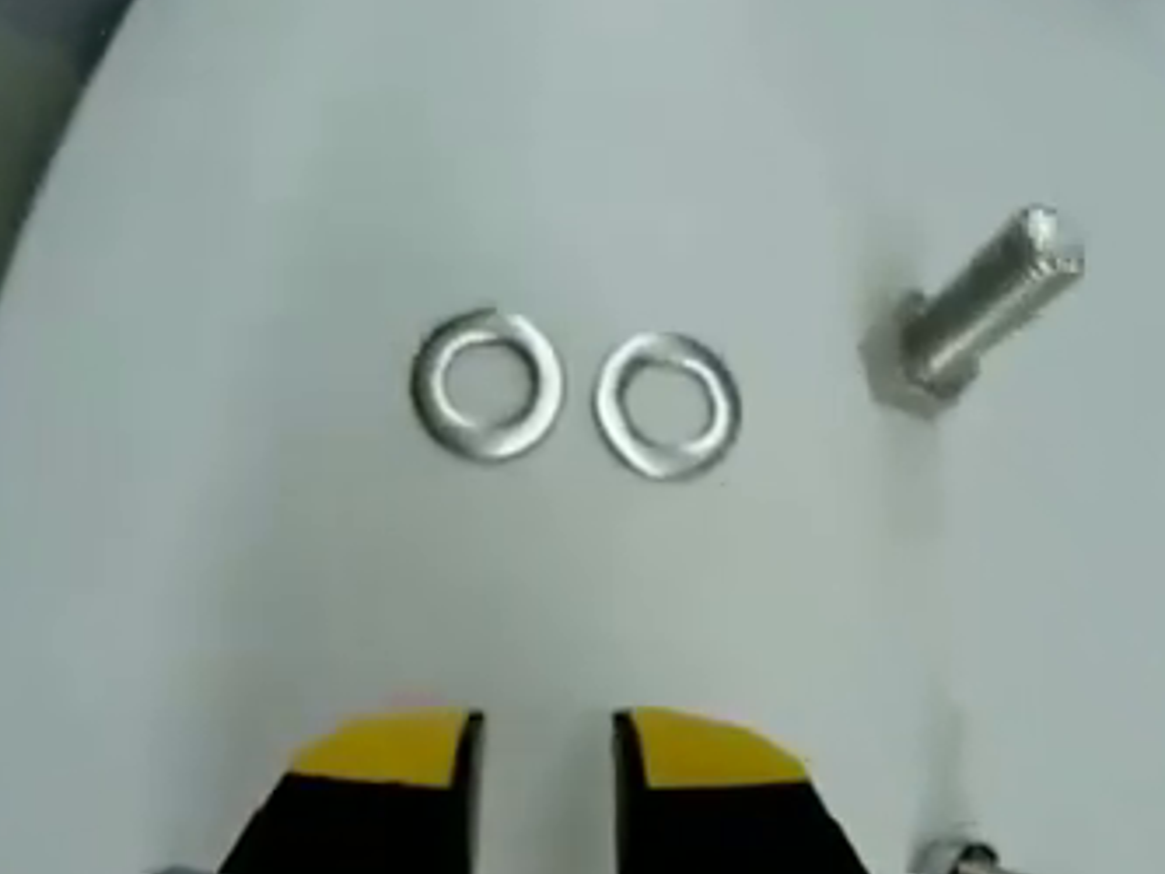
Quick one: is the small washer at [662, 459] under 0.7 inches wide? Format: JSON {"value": false}
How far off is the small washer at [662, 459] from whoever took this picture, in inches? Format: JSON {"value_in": 6.6}
